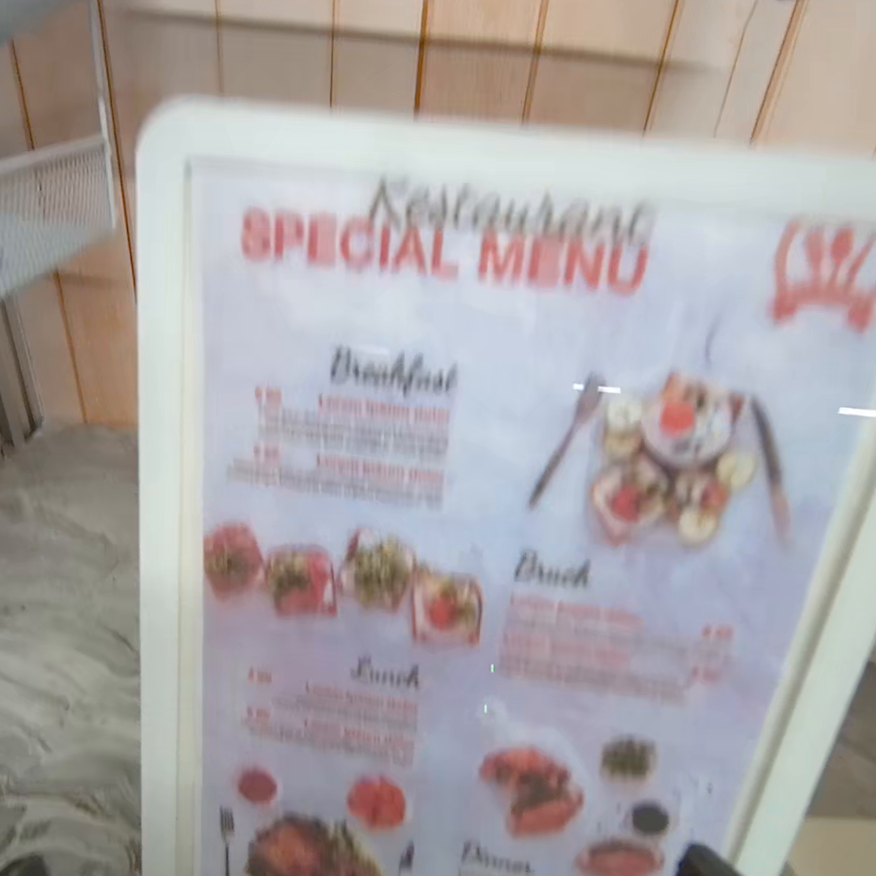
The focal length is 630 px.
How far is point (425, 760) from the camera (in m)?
0.16
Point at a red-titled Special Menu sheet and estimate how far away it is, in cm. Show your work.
Pixel: (499, 526)
Edges: (203, 549), (797, 619)
Size in pixels = √((797 − 203)² + (619 − 549)²) = 598 px
True size ≈ 13.3 cm
Distance = focal length × true size ÷ size in pixels = 630 × 13.3 ÷ 598 = 14.0 cm
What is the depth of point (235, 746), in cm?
17.0
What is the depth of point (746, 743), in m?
0.14
